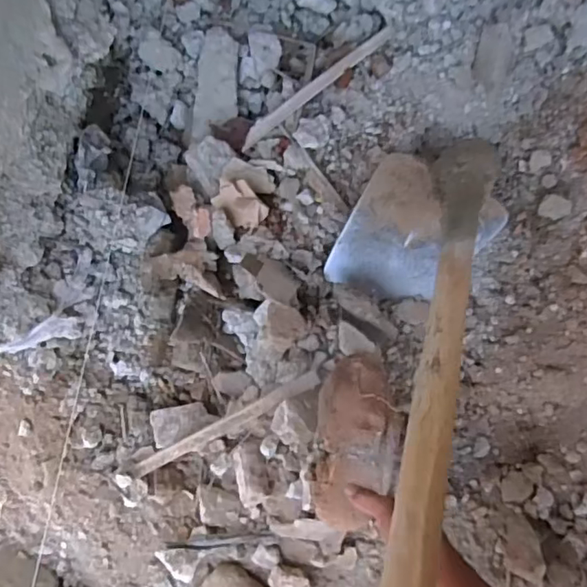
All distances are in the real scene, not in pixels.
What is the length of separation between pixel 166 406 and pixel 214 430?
87 millimetres

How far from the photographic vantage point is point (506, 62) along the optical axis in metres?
0.71

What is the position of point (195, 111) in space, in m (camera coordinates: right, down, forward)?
(-0.138, -0.257, 0.762)

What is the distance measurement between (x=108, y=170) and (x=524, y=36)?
1.913 ft

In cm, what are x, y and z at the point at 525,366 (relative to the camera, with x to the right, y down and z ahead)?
(31.3, 9.9, 72.9)

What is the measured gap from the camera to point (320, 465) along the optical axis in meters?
0.65

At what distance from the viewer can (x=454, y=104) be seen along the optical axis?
0.71 m

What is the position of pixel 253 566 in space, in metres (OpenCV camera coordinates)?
(-0.057, 0.390, 0.771)

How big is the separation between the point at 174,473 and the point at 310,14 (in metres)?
0.68

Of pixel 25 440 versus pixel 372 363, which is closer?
pixel 372 363

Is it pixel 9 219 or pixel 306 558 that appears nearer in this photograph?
pixel 9 219

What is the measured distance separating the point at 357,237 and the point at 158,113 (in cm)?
33.6

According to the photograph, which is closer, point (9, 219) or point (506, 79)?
point (9, 219)

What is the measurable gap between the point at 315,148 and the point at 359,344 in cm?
26.5

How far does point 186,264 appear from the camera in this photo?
2.451 ft

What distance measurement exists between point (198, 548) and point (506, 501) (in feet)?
1.41

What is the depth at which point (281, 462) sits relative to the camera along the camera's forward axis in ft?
2.31

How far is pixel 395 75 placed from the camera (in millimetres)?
727

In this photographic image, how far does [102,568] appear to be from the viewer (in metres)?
0.78

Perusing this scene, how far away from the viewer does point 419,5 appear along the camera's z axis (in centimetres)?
73.3

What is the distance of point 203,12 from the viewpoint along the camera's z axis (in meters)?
0.76
